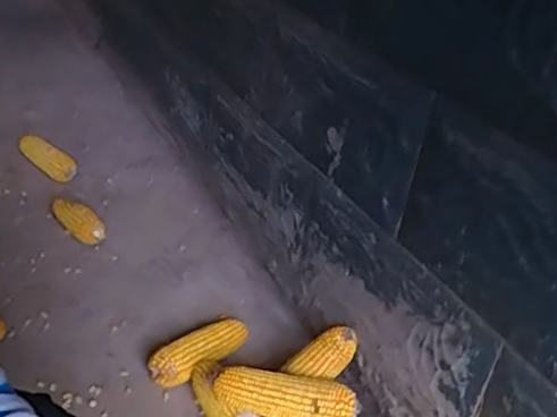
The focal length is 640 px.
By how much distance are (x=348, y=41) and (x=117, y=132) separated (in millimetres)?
972

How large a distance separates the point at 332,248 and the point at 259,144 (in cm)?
24.4

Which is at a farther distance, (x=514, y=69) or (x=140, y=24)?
(x=140, y=24)

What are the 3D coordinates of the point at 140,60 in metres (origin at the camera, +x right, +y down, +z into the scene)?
(-0.330, -0.354, 1.535)

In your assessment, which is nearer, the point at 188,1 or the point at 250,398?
the point at 250,398

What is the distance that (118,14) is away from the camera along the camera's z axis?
159.9 cm

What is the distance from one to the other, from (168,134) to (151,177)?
109 millimetres

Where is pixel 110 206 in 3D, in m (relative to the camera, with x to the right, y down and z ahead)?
(-0.363, -0.004, 1.395)

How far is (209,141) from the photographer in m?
1.244

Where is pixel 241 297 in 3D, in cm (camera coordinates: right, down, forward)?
(-6.7, 16.1, 115.0)

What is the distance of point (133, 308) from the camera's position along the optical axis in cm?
107.4

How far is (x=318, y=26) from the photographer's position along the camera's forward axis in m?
0.832

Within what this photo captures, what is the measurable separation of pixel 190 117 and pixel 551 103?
2.948ft

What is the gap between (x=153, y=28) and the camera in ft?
4.649

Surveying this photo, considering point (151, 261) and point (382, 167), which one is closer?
point (382, 167)

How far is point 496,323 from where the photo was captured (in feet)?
2.136

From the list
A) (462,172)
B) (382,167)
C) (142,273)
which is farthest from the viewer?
(142,273)

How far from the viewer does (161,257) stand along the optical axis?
1.230m

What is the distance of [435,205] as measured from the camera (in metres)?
0.705

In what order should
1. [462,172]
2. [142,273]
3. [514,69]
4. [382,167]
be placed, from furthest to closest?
[142,273] → [382,167] → [462,172] → [514,69]

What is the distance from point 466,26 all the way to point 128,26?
117.0 centimetres

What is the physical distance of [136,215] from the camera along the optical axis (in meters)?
1.369

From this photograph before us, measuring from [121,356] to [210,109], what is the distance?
0.484 meters
